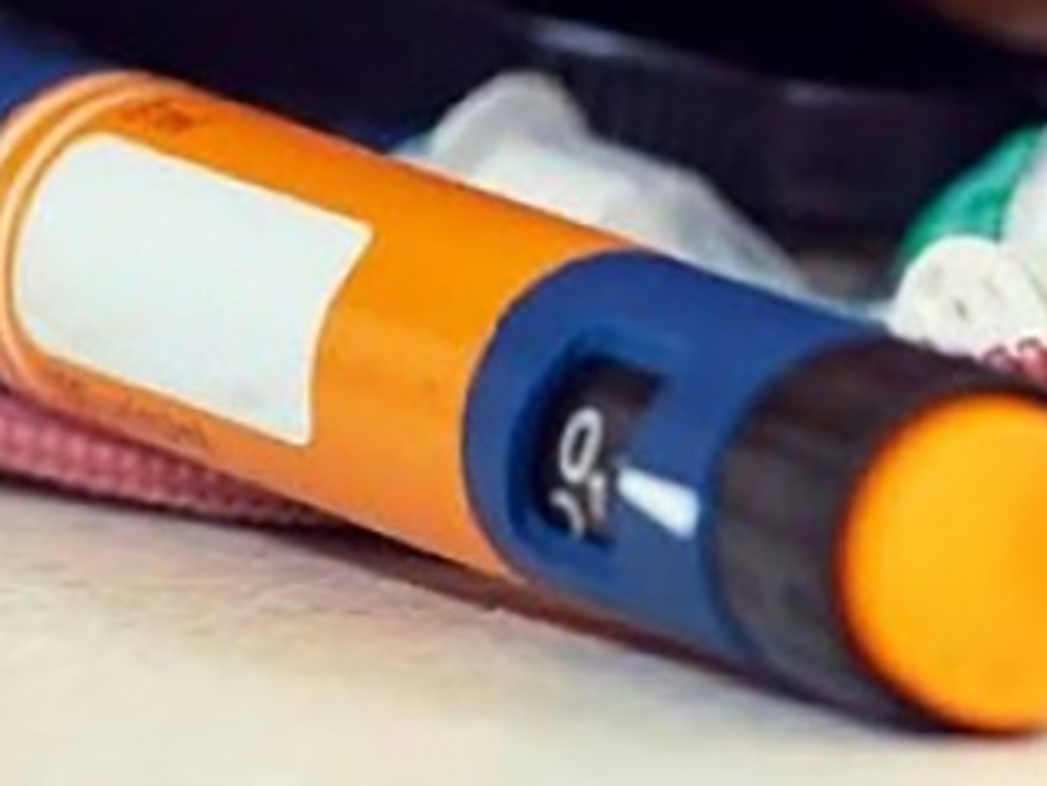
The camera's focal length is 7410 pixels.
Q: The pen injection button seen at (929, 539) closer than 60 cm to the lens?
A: Yes.
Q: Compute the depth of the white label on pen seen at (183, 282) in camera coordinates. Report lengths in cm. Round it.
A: The depth is 49 cm.
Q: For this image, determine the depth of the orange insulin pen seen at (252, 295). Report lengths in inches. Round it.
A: Depth: 19 in.
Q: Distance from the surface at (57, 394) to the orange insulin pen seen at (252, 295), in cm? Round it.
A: 3 cm
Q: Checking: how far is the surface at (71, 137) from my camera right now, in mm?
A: Maybe 511 mm.
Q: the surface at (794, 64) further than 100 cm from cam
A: No.
